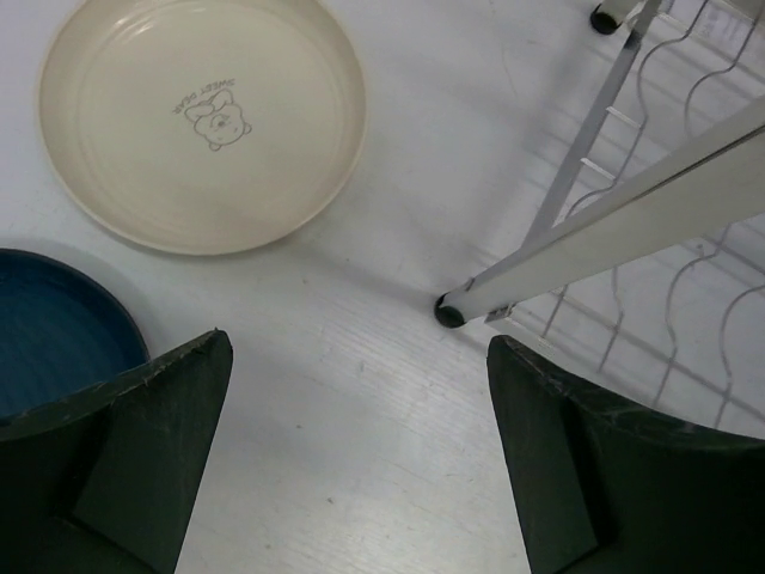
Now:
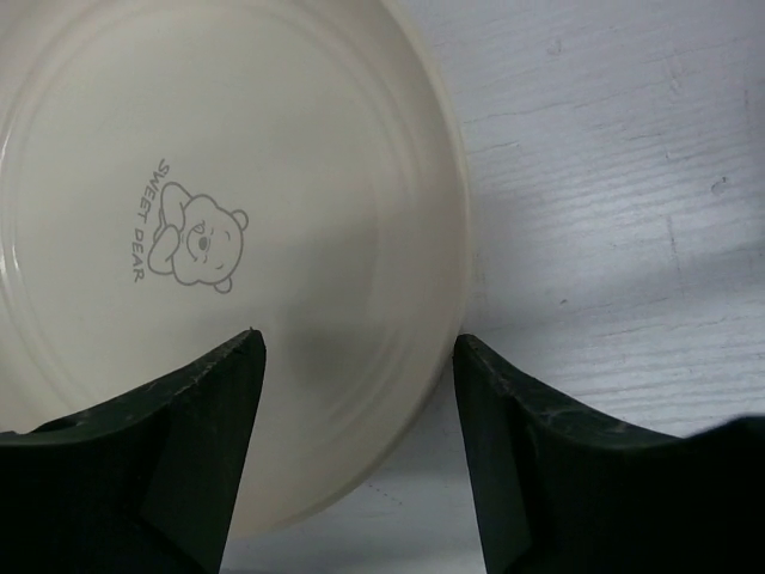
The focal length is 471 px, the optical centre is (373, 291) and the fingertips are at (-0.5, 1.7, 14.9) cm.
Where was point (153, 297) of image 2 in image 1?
[174, 126]
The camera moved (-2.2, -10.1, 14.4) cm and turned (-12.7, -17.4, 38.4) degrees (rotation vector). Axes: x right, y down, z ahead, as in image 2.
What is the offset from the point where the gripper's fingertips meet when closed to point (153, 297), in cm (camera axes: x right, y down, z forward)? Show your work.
In image 1: (174, 126)
Lens distortion: small
With the camera's turn undone = (174, 126) rotated by (12.7, 17.4, -38.4) degrees = (222, 145)
Parallax in y = 145 − 297 = -152 px
Pixels from centre = 145 − 291 = -146 px
Depth = (focal length × move down − pixels from centre × move ahead) / parallax = (471 × (-10.1) − (-146) × 14.4) / (-152) = (-4757.1 − (-2102.4)) / (-152) = -2654.7 / (-152) = 17.5 cm
Right of the camera = (x − centre x) × depth / focal length = (153 − 373) × 17.5 / 471 = -8.2 cm
Down from the camera = (y − centre y) × depth / focal length = (297 − 291) × 17.5 / 471 = 0.2 cm
Offset = (right, down, depth) − fingertips = (-8.2, 0.2, 17.5) − (-0.5, 1.7, 14.9) = (-7.7, -1.5, 2.6) cm
Would closing now pinch that exact spot? no
